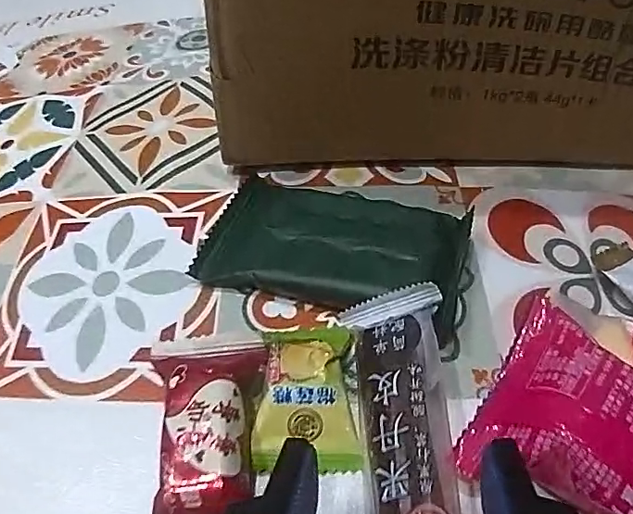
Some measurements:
distant one of pixel column 487, row 427, pixel column 482, row 9	pixel column 482, row 9
estimated depth of pixel column 405, row 158	235 millimeters
nearer of pixel column 6, row 483 and pixel column 611, row 481	pixel column 611, row 481
less depth (pixel column 262, row 211 vs pixel column 380, row 294)	pixel column 380, row 294
true distance pixel column 6, row 483 to pixel column 482, row 9	222 millimeters
distance between pixel column 611, row 481 and pixel column 380, row 294	91 millimeters
